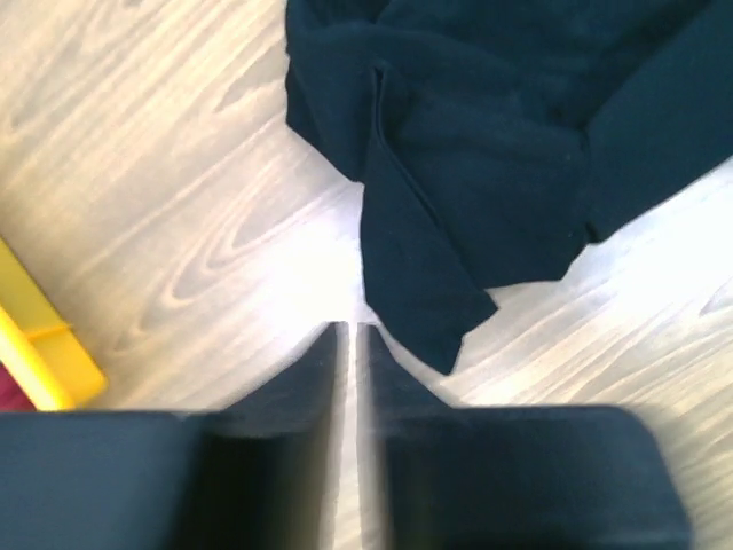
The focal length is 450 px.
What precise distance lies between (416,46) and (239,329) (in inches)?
8.10

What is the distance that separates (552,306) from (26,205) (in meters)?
0.368

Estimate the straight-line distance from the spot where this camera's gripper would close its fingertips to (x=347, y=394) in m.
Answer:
0.160

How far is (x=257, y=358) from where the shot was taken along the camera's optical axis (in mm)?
304

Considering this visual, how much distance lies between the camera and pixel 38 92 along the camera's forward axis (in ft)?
1.011

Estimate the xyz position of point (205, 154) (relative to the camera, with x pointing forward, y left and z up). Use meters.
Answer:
(0.295, 0.109, 0.084)

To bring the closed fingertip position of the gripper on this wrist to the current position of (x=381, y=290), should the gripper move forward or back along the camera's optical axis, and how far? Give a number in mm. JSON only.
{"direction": "forward", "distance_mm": 106}

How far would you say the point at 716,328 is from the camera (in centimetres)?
26.2

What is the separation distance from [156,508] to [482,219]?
0.226 metres

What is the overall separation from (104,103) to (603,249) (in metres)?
0.338

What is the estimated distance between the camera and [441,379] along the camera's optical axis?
0.945 ft

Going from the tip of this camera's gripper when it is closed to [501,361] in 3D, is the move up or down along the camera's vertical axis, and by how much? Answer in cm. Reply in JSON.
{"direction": "down", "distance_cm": 3.4}

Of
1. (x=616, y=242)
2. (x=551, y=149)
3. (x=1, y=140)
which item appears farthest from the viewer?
(x=1, y=140)

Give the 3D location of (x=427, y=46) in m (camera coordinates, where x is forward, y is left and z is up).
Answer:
(0.242, -0.032, 0.128)

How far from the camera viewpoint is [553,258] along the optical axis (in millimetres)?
238

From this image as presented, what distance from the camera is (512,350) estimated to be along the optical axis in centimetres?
28.0

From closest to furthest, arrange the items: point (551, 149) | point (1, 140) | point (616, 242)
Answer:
1. point (551, 149)
2. point (616, 242)
3. point (1, 140)

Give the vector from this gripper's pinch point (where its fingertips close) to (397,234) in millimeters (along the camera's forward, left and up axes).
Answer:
(84, -21, 41)

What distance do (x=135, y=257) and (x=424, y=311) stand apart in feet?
0.666

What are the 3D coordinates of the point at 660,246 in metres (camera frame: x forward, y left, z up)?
(0.262, -0.171, 0.020)

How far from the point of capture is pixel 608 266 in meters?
0.267

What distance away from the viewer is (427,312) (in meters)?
0.263

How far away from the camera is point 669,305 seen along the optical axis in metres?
0.264

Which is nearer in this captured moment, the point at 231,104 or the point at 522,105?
the point at 522,105

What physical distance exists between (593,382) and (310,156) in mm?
226

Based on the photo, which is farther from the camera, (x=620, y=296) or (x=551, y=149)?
(x=620, y=296)

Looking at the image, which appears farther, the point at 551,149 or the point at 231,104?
the point at 231,104
